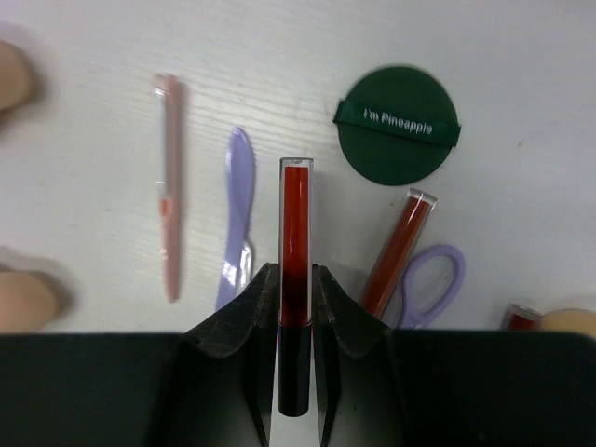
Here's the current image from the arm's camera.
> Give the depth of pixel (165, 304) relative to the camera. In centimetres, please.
Pixel (165, 304) sits about 18.2 cm away.
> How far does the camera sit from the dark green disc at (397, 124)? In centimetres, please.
15.9 cm.
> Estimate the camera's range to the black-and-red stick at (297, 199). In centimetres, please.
Its depth is about 13.7 cm.
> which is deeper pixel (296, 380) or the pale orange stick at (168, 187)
The pale orange stick at (168, 187), I'd say.
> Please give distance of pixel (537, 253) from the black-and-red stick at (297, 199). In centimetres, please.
Best guess: 11.8 cm.
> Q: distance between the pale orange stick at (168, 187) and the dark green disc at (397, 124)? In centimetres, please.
10.9 cm
